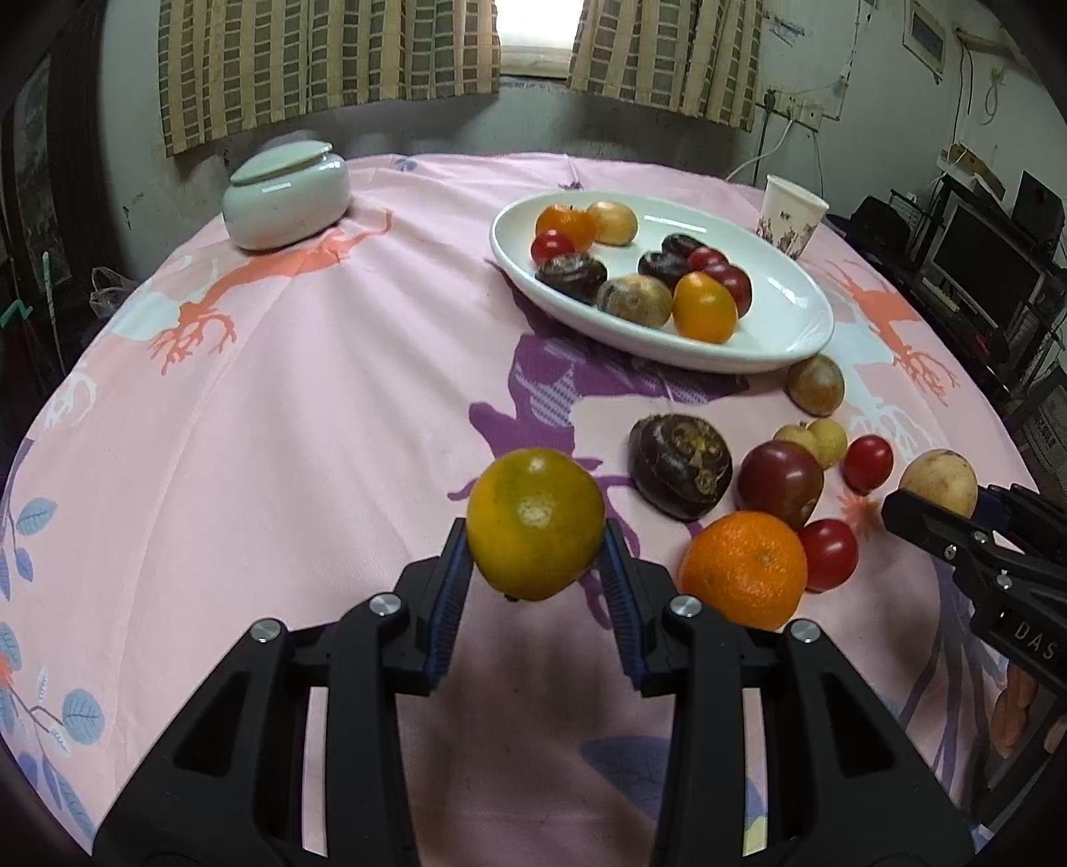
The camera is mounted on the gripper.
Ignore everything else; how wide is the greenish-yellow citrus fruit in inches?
1.5 in
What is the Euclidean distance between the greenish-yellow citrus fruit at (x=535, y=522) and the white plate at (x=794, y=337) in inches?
9.6 in
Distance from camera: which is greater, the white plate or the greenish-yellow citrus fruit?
the white plate
